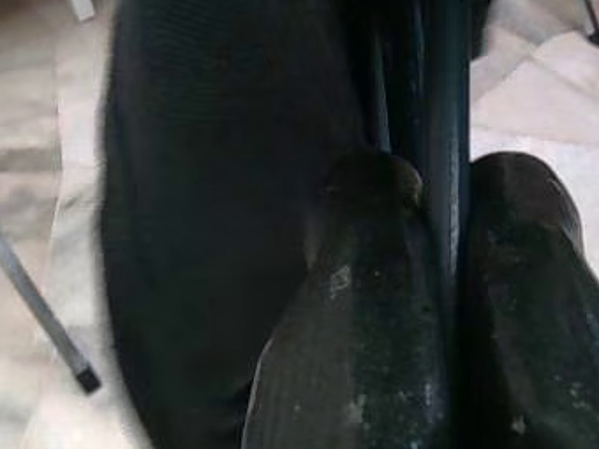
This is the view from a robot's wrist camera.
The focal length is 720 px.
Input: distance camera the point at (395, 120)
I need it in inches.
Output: 3.9
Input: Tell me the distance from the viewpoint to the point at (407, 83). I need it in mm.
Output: 97
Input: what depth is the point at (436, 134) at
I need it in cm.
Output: 8.6
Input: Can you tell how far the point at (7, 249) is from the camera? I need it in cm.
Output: 88.9
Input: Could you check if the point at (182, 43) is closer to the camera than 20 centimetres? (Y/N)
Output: Y
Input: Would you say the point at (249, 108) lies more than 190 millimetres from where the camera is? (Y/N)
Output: N
